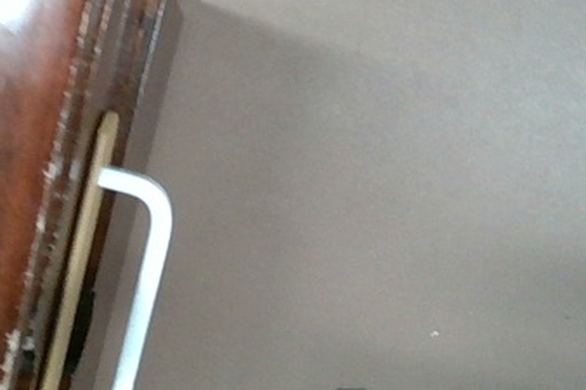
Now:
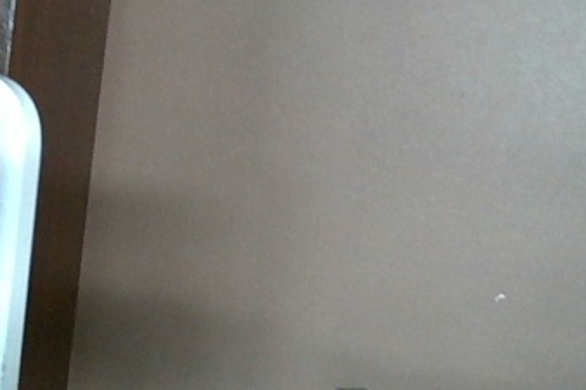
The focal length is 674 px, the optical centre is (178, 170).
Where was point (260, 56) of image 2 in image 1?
[278, 129]
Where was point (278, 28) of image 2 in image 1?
[295, 110]
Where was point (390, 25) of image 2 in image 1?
[380, 120]
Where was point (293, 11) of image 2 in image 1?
[309, 98]
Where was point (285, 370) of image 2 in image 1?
[266, 371]
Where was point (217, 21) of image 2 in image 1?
[248, 97]
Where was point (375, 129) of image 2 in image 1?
[358, 197]
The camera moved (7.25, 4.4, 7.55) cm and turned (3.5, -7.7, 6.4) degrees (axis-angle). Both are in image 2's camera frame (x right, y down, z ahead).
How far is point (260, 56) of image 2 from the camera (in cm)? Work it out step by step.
Match in image 1: (278, 129)
Lens distortion: small
With the camera's turn undone = (278, 129) rotated by (-3.5, 7.7, -6.4) degrees = (369, 153)
Disparity in x = 369 - 260 = 109 px
Pixels from centre = 369 - 178 = 191 px
Depth = (focal length · move right - pixels from centre · move ahead) / disparity = (674 · 7.25 - 191 · 7.55) / 109 = (4886.5 - 1442.05) / 109 = 3444.45 / 109 = 31.6 cm
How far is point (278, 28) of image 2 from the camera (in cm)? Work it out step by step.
Match in image 1: (295, 110)
Lens distortion: small
With the camera's turn undone = (295, 110) rotated by (-3.5, 7.7, -6.4) degrees = (385, 132)
Disparity in x = 385 - 278 = 107 px
Pixels from centre = 385 - 178 = 207 px
Depth = (focal length · move right - pixels from centre · move ahead) / disparity = (674 · 7.25 - 207 · 7.55) / 107 = (4886.5 - 1562.85) / 107 = 3323.65 / 107 = 31.1 cm
